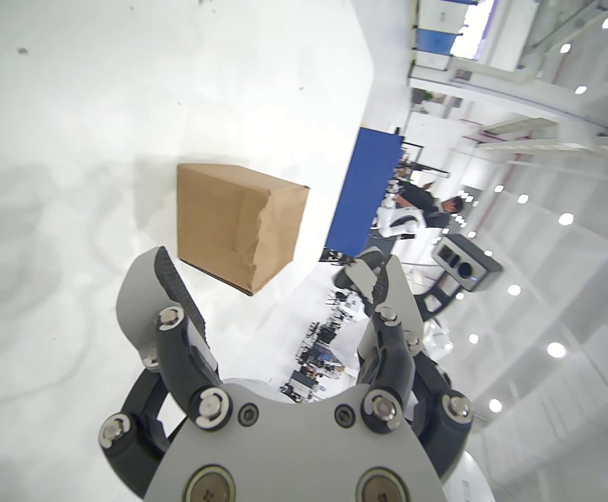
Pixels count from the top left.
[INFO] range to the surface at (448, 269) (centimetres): 25.4
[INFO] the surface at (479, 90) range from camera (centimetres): 449.0
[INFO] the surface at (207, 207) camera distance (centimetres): 16.8
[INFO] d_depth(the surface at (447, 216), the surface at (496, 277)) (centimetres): 204.1
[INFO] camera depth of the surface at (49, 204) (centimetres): 10.5
